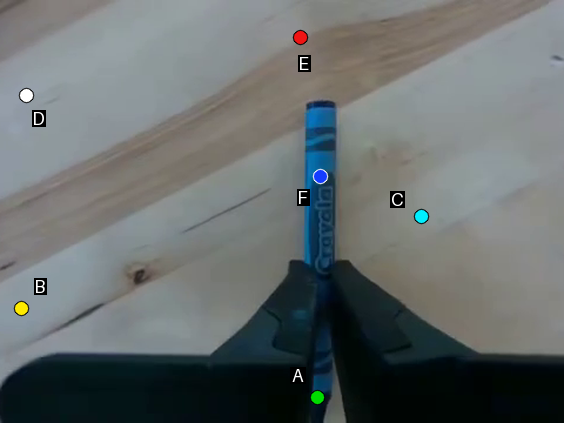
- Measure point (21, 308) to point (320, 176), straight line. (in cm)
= 9.4
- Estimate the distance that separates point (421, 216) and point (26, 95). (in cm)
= 11.5
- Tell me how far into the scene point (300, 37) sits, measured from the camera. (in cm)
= 10.3
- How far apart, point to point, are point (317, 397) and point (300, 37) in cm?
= 9.7
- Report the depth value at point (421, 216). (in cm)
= 10.4
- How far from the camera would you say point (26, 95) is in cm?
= 10.7
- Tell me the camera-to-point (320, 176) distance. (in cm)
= 9.7
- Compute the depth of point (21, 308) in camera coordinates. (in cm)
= 11.0
